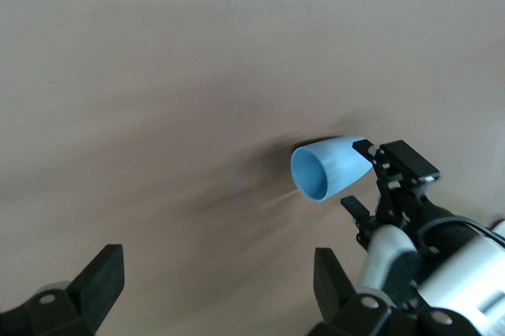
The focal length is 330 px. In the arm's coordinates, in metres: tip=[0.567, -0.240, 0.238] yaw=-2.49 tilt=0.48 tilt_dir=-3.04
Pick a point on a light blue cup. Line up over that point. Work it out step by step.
Light blue cup: pixel (325, 166)
Where the gripper would land: (145, 136)
Gap right in the image ≈ 0.211 m
Gap up in the image ≈ -0.054 m
Image right, in the arm's axes = (cos(yaw), sin(yaw)) = (cos(-2.49), sin(-2.49)) = (-0.795, -0.606)
Image up, in the arm's axes = (-sin(yaw), cos(yaw)) = (0.606, -0.795)
Move = gap right · image right + gap up · image up = 0.211 · (-0.795, -0.606) + (-0.054) · (0.606, -0.795) = (-0.200, -0.085) m
New position = tip + move = (0.567, -0.240) + (-0.200, -0.085) = (0.367, -0.325) m
Length of the move = √((-0.200)² + (-0.085)²) = 0.217 m
Lined up to begin with (within 0.02 m)? 0.217 ≥ 0.02, so no
